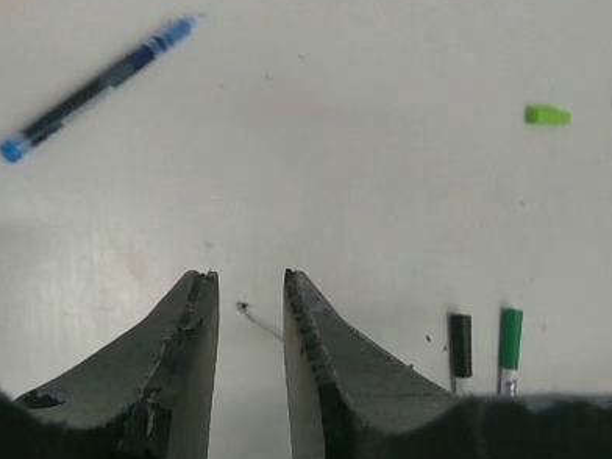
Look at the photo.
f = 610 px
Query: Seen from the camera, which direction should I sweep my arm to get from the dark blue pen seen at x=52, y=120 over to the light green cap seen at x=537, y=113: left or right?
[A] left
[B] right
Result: B
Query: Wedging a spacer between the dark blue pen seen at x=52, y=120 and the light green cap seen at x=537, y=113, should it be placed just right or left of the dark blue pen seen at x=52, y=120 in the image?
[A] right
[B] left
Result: A
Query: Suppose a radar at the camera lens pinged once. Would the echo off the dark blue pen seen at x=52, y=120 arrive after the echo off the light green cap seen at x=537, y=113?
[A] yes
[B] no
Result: B
